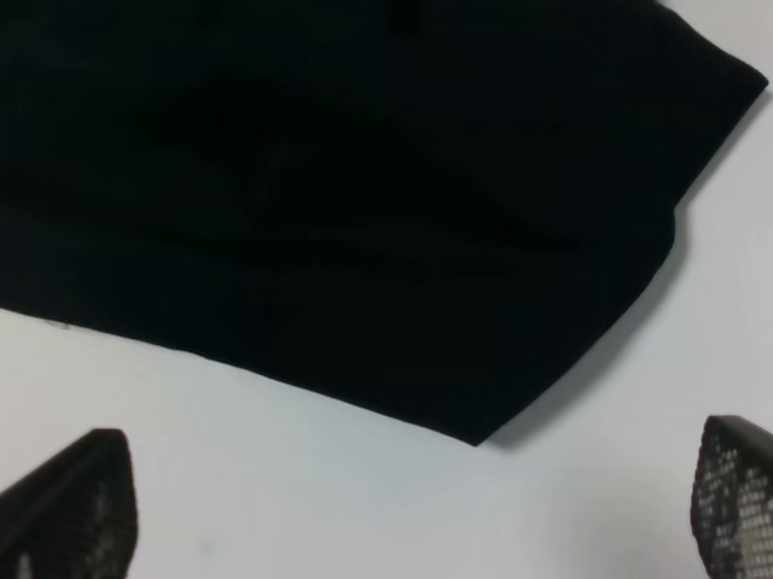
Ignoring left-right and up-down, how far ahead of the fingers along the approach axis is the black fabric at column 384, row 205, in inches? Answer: 7.8in along the approach axis.
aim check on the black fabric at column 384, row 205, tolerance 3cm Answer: Yes.
